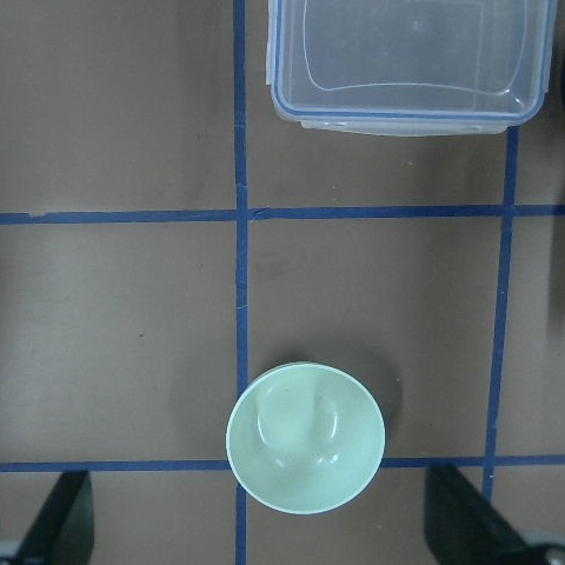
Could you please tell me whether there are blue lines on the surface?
Yes, there are blue lines on the surface.
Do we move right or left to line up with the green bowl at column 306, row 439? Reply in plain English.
With the gripper as reference, the green bowl at column 306, row 439 sits to the right.
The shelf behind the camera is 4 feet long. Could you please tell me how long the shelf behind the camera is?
The shelf behind the camera is 4 feet long.
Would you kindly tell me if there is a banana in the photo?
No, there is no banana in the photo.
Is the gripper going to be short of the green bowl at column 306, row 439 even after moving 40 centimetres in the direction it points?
Nope.
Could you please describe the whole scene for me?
A pale green bowl and a clear plastic container with a blue rim rest on a grey-brown surface marked with a grid of blue lines. Dark gripper fingers are visible at the bottom left and bottom right corners.
